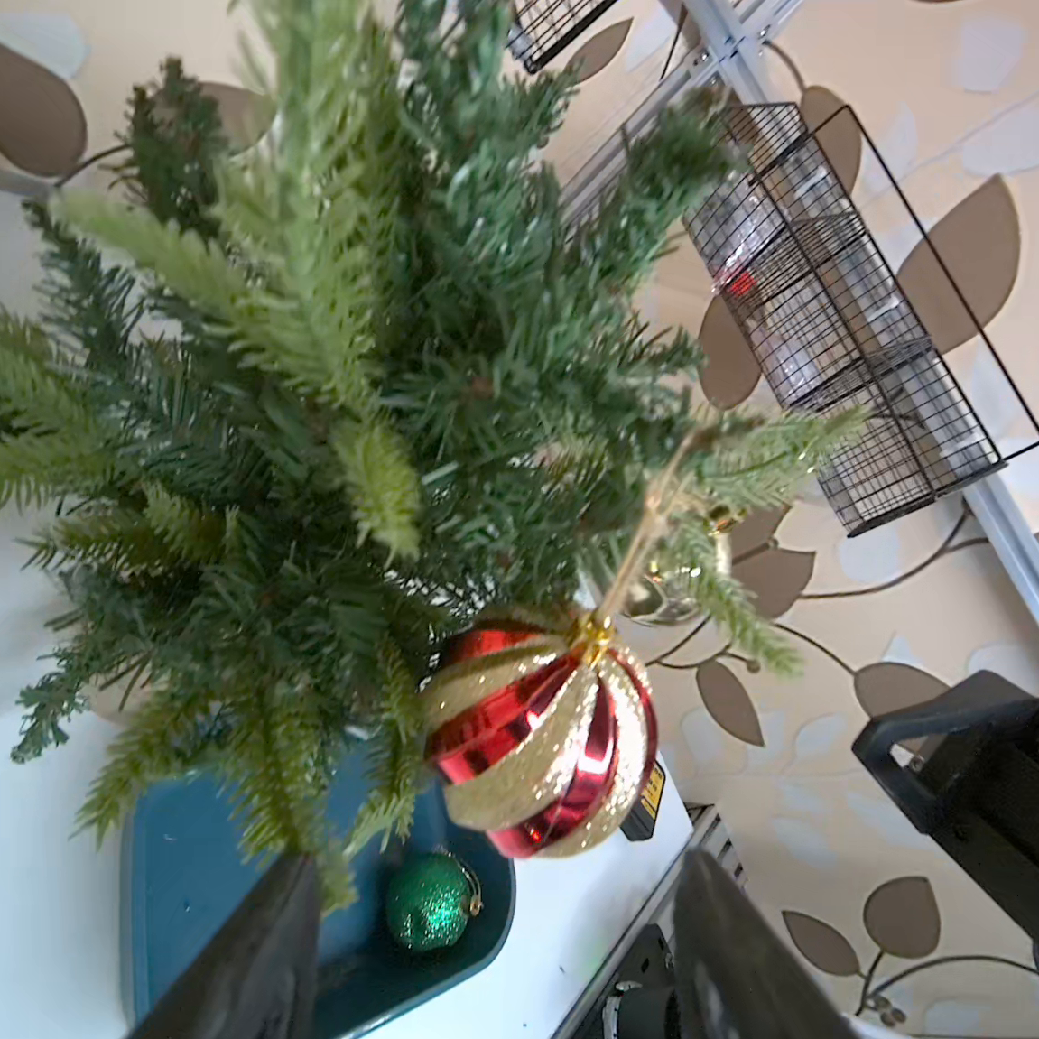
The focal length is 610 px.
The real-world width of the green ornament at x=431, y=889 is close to 6.3 centimetres.
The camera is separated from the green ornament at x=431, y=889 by 39.8 centimetres.
